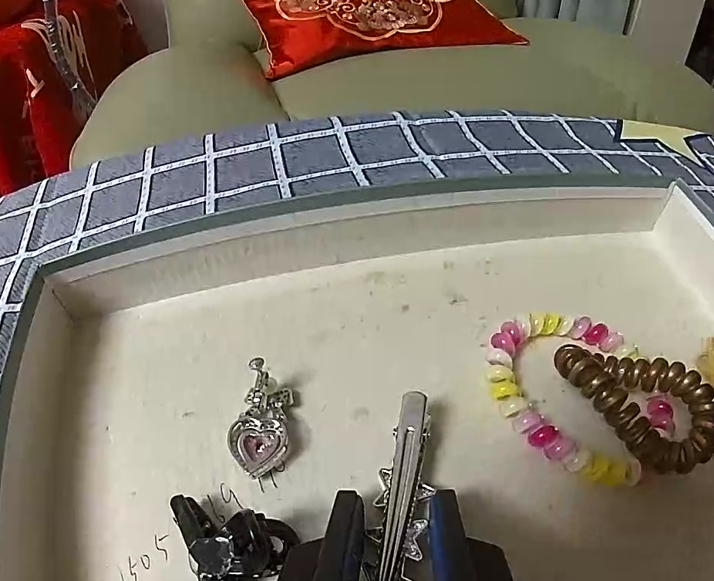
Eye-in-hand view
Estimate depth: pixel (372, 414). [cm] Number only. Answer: 14.5
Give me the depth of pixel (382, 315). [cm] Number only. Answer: 17.4
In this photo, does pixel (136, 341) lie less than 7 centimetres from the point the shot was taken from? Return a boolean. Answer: false
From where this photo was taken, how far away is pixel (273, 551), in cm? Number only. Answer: 10.5
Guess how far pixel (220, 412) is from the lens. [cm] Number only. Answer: 14.7
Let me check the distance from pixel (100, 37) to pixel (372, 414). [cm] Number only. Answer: 115.4
